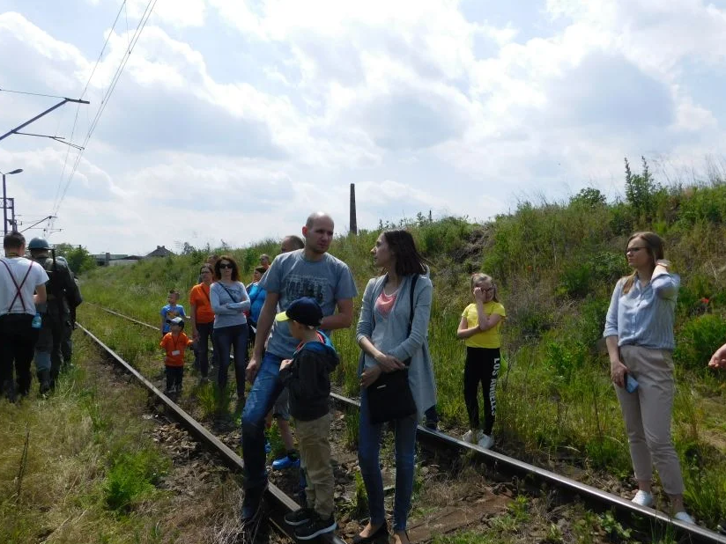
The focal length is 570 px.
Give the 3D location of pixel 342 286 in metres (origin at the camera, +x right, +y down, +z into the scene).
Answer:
(-0.15, 0.11, 4.20)

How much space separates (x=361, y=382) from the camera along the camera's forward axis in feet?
11.9

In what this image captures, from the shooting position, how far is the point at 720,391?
6.17 metres

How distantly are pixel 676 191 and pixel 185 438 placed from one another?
9.08 metres

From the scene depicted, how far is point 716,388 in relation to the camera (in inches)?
244

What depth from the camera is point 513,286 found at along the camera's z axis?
10292mm

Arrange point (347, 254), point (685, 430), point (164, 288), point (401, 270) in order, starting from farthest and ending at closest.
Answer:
point (164, 288), point (347, 254), point (685, 430), point (401, 270)

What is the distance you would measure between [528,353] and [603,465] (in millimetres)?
3472

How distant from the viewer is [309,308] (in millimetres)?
3620

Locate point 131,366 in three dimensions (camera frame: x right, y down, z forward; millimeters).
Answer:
(-4301, 1765, 10642)

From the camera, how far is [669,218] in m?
9.68

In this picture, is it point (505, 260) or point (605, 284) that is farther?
point (505, 260)

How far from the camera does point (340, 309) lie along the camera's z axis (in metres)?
4.19

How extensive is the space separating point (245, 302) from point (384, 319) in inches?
154

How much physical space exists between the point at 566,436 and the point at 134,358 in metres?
8.78

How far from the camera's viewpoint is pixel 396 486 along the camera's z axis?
370cm

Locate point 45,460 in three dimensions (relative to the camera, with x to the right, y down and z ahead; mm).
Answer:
(-2614, 1557, 4708)

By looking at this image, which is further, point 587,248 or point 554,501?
point 587,248

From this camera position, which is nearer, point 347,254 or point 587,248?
point 587,248

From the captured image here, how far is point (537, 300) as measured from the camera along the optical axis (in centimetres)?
950

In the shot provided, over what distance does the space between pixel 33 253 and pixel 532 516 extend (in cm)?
684

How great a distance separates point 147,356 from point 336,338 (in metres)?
4.14

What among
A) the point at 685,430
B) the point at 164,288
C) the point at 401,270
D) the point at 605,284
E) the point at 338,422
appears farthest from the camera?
the point at 164,288
